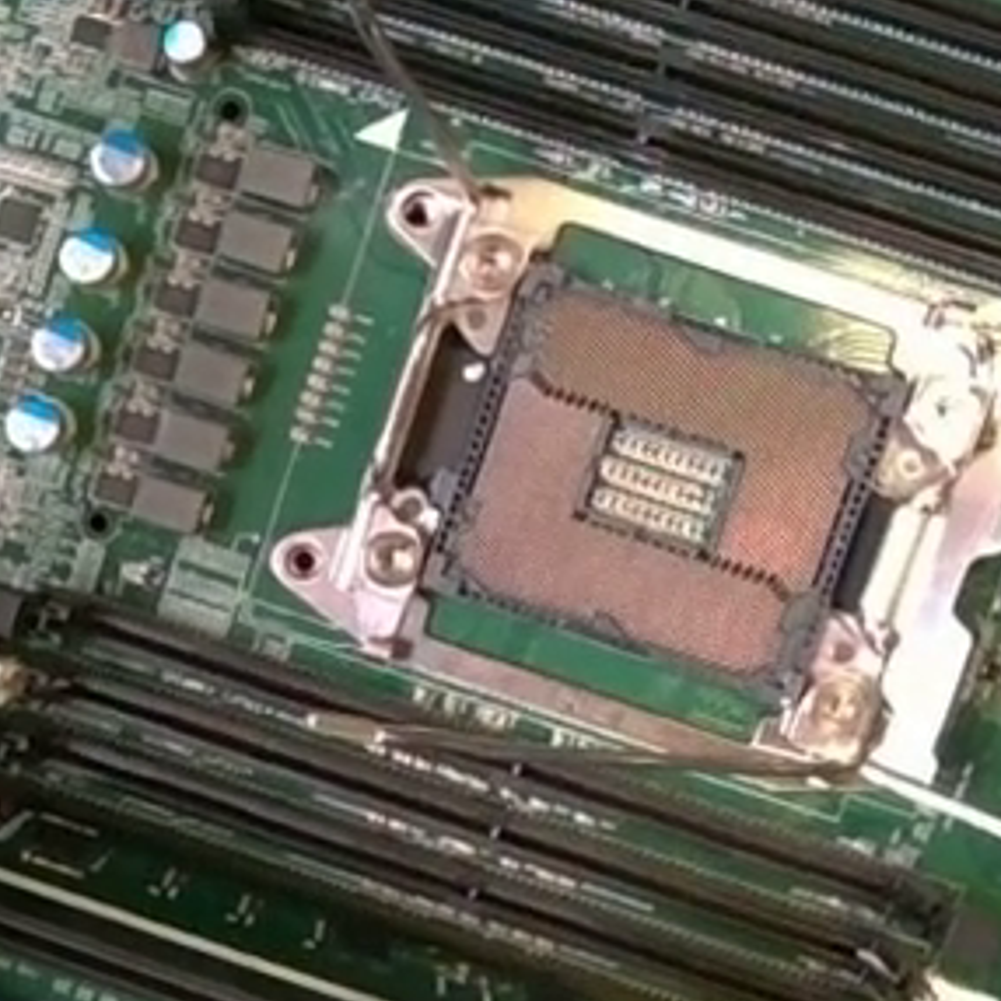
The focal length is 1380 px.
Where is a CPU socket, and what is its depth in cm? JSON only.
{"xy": [729, 509], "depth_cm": 20.7}
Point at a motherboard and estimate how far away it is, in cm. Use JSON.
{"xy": [736, 582], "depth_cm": 20.7}
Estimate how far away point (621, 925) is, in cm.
20.9
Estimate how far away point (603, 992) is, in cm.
21.1
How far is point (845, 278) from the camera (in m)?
0.206
